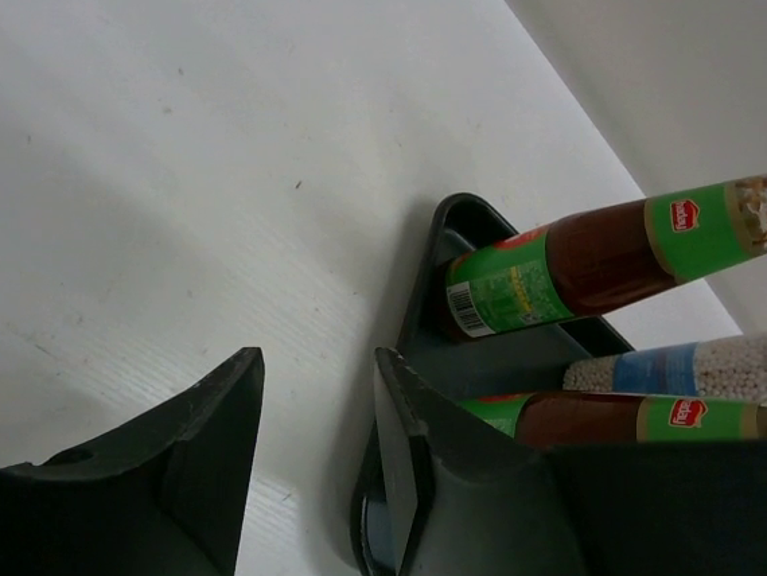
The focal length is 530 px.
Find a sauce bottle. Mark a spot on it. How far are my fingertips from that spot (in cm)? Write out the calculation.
Where the fingertips would meet: at (316, 359), depth ~ 14.9 cm
Sauce bottle: at (592, 263), depth ~ 24.2 cm
Ahead = object depth - fingertip depth = 24.2 - 14.9 = 9.3 cm
Right of the fingertips ~ 12.5 cm
Down from the fingertips ~ -3.4 cm
Distance = sqrt(ahead**2 + right**2 + down**2) = sqrt(9.3**2 + 12.5**2 + (-3.4)**2) = 15.9 cm
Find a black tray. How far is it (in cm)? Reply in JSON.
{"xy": [521, 361], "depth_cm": 36.7}
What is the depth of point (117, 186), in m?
0.22
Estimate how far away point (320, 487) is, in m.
0.25
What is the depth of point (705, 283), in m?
0.65
